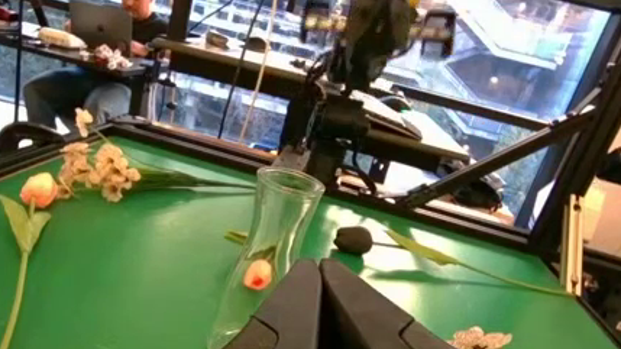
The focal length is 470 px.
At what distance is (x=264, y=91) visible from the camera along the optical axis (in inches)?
46.40

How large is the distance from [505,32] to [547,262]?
2.779 metres

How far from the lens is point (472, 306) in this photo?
0.543 metres

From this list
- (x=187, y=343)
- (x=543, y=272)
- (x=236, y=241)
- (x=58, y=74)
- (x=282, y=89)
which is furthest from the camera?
(x=58, y=74)

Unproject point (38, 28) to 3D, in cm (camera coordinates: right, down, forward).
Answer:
(-141.6, -76.3, 234.1)

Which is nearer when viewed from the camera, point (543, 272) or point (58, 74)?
point (543, 272)

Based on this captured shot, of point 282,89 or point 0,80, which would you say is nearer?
point 282,89

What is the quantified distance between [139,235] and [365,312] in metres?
0.446

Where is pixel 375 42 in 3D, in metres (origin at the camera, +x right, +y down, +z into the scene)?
(0.073, -0.151, 0.559)

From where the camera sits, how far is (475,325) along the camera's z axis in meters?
0.504

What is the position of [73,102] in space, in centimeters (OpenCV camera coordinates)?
(-124.0, -38.0, 235.3)

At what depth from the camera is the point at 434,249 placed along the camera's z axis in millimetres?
657

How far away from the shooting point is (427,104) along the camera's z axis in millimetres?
3388

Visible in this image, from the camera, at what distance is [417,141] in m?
1.159

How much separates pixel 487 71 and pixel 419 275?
9.769 feet

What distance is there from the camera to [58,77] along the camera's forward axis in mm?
2290

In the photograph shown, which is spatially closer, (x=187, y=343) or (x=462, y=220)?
(x=187, y=343)

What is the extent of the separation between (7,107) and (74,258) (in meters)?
3.779

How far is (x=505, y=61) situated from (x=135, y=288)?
3279 mm

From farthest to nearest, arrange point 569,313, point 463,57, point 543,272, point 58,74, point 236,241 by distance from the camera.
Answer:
point 463,57, point 58,74, point 543,272, point 569,313, point 236,241

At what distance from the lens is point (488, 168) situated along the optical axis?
2.545 ft

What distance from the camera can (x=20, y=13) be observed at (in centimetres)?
236.2

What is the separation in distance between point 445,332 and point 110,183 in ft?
1.334
